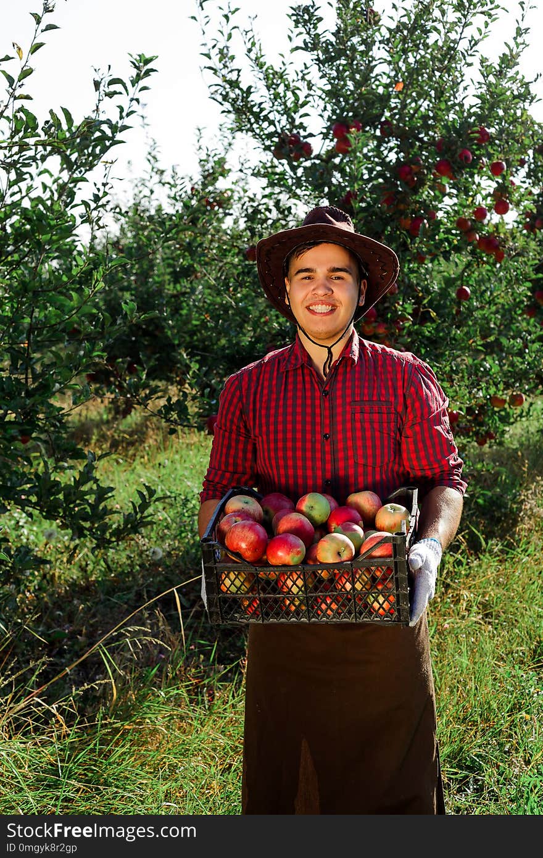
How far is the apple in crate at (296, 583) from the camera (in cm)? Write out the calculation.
Edge pixels: (277, 584), (315, 579)
Physical span ≈ 8.0 cm
Span in the image = sqrt((315 - 277)^2 + (584 - 579)^2) = 38 px
Focal length ≈ 790 px
Distance from the camera = focal length * physical span / span in the image = 790 * 8.0 / 38 = 166.3 cm
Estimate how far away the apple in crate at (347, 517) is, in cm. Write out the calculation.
Edge pixels: (327, 521), (362, 521)
Physical span ≈ 8.4 cm
Span in the image = 362 - 327 = 35 px
Distance from the camera = focal length * physical span / span in the image = 790 * 8.4 / 35 = 189.6 cm
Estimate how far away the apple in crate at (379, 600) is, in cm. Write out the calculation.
Edge pixels: (380, 580), (380, 617)
Physical span ≈ 7.7 cm
Span in the image = 617 - 580 = 37 px
Distance from the camera = focal length * physical span / span in the image = 790 * 7.7 / 37 = 164.4 cm
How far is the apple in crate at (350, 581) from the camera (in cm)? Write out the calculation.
Edge pixels: (334, 580), (371, 579)
Physical span ≈ 7.6 cm
Span in the image = sqrt((371 - 334)^2 + (580 - 579)^2) = 37 px
Distance from the camera = focal length * physical span / span in the image = 790 * 7.6 / 37 = 162.3 cm
